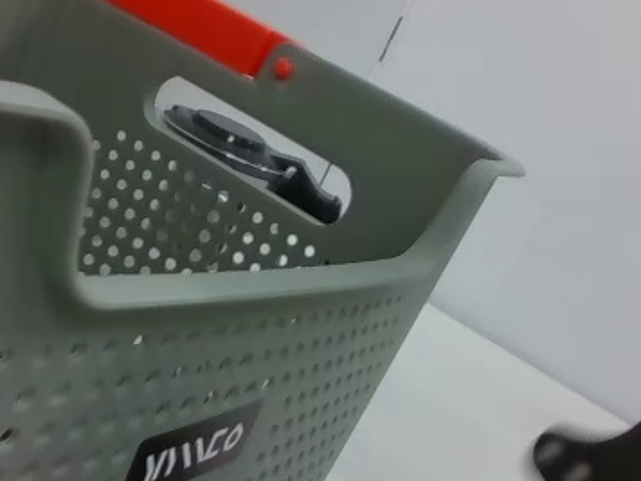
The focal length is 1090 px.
> Measure how far the surface at <445, 471> and the surface at <616, 209> are from each other.
(1) 371 millimetres (2) 1060 millimetres (3) 628 millimetres
(1)
> Estimate depth: the surface at <413, 411>.
(1) 708 millimetres (2) 1271 millimetres
(1)
> Depth to the surface at <445, 471>, please.
(1) 641 millimetres (2) 1219 millimetres (3) 337 millimetres (4) 2320 millimetres
(1)
> Guess how far the surface at <371, 272> is from the lens.
(1) 318 millimetres (2) 1195 millimetres (3) 616 millimetres
(1)
> What is the distance between the surface at <301, 60> and the surface at <274, 411>, measured point to point?
(1) 322 millimetres (2) 199 millimetres (3) 521 millimetres (4) 123 millimetres
(2)
